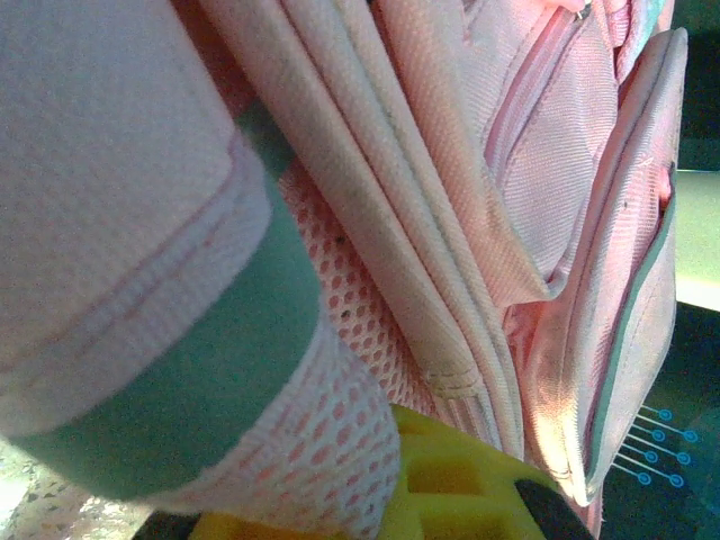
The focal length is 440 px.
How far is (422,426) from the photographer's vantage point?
3.14 inches

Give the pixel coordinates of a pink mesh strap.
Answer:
[338,451]

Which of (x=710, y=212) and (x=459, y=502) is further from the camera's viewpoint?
(x=710, y=212)

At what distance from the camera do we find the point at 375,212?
0.102m

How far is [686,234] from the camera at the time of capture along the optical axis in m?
0.401

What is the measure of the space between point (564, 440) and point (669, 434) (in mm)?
720

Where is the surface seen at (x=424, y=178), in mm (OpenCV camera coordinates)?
(16, -22, 107)

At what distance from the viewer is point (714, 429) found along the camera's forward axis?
2.257 ft

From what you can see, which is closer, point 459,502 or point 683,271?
point 459,502

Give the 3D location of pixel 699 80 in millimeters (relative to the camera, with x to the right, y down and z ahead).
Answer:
(358, -199, 457)

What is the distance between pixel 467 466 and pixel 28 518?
0.132 m

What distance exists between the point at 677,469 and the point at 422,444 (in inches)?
33.29

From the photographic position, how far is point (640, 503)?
69.7 cm

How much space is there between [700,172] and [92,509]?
52.1 centimetres

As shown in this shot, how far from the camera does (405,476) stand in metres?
0.065

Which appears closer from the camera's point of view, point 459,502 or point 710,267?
point 459,502

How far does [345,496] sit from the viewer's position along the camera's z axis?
0.054 meters

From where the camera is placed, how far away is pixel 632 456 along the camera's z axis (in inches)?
28.66
